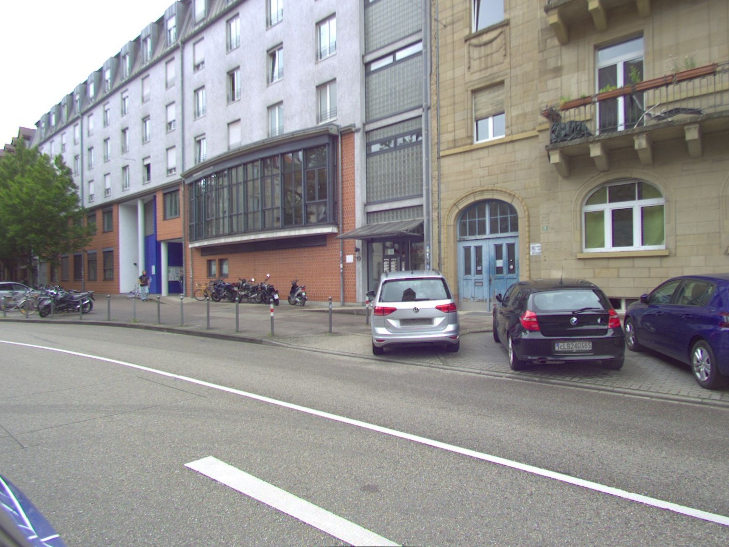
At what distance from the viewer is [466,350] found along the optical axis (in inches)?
371

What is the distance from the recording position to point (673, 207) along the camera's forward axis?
11.0 metres

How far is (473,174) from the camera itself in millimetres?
15022

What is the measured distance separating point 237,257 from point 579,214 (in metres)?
17.5

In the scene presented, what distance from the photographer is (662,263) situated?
11.2 meters

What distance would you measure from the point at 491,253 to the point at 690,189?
5.70 metres

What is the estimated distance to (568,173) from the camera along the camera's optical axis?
12.5 m

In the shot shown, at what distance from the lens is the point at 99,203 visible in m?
37.7

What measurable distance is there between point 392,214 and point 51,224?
27297 mm

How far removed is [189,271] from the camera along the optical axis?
1094 inches

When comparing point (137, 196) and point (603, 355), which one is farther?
point (137, 196)

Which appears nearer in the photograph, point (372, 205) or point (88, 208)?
point (372, 205)

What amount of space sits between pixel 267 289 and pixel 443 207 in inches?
359

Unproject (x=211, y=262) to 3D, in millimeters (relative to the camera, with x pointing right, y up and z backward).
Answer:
(-8909, 627, -26655)

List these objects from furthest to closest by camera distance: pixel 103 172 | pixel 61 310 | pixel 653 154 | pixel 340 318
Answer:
pixel 103 172 > pixel 61 310 > pixel 340 318 > pixel 653 154

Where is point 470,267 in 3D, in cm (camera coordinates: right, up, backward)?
(400, 21, -1702)

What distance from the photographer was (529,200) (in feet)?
45.2

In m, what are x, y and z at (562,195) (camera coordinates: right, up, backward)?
(5.61, 2.13, -12.75)

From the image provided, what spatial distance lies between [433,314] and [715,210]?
7.51 metres

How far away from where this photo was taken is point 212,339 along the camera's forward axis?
1279 centimetres

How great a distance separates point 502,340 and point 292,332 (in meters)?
5.81

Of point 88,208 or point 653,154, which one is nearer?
point 653,154

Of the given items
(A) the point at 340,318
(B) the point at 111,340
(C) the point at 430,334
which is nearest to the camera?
(C) the point at 430,334
